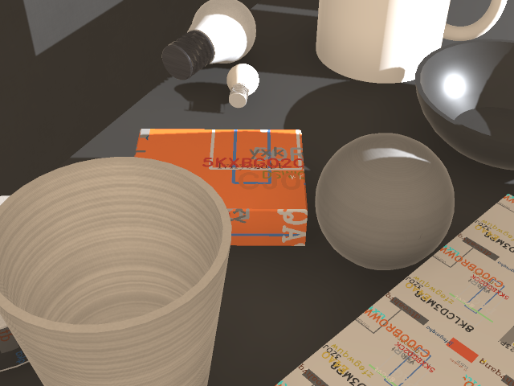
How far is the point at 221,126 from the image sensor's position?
0.445 metres

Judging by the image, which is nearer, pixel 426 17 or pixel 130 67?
pixel 426 17

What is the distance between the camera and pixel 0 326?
283mm

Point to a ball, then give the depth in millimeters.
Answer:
(385, 201), 308 millimeters

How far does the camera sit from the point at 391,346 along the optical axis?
0.280 meters

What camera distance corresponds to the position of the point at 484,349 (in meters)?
0.279

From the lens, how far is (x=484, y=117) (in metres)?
0.448

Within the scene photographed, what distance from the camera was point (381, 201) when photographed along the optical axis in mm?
308

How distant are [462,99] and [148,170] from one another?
26.5 centimetres

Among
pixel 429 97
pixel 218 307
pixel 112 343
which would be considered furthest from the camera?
pixel 429 97

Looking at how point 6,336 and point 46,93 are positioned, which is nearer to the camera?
point 6,336

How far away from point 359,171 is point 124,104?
77.6 centimetres

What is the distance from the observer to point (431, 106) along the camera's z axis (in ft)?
1.296

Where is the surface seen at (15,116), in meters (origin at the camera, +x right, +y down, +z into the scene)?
(-0.291, -0.093, 0.841)

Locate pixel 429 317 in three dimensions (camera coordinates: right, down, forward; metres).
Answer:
(0.072, 0.052, 0.291)

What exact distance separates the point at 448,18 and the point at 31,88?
20.38 inches

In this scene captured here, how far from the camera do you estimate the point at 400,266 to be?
0.329m

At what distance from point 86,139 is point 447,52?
0.647 meters
